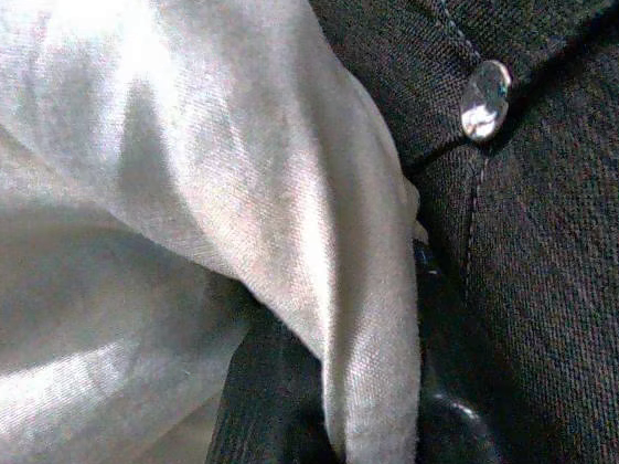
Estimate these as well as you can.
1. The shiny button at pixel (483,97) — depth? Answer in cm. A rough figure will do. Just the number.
8
